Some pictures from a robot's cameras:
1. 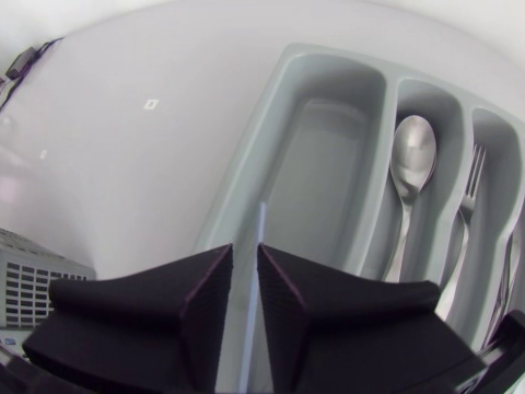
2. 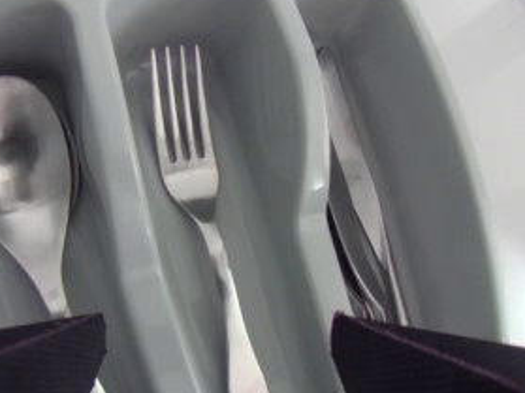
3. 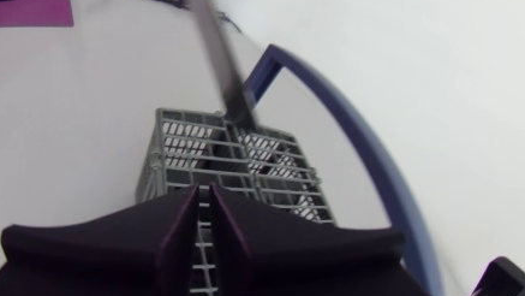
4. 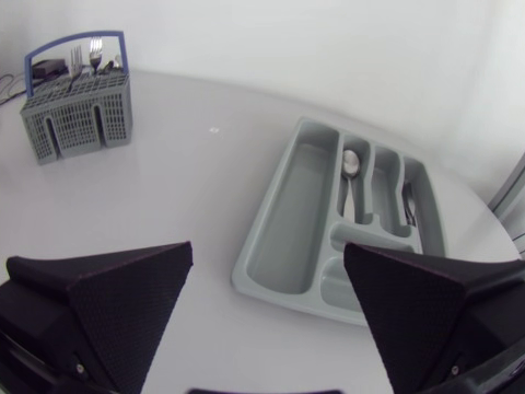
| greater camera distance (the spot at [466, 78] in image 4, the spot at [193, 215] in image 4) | the spot at [466, 78] in image 4 |
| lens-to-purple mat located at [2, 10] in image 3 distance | 0.346 meters |
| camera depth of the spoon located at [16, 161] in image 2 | 0.125 meters |
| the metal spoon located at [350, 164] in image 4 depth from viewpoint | 0.445 meters |
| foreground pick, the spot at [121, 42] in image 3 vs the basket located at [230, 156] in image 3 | the basket located at [230, 156] in image 3 |
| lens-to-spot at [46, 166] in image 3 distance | 0.234 meters |
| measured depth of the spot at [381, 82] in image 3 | 0.605 meters |
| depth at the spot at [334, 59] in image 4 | 0.580 meters |
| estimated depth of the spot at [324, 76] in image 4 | 0.619 meters |
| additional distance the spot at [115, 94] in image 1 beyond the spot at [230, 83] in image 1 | 0.048 meters |
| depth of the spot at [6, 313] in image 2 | 0.130 meters |
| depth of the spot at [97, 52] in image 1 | 0.433 meters |
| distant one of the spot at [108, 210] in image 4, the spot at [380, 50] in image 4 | the spot at [380, 50] in image 4 |
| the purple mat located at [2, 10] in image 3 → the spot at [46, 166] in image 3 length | 0.490 meters |
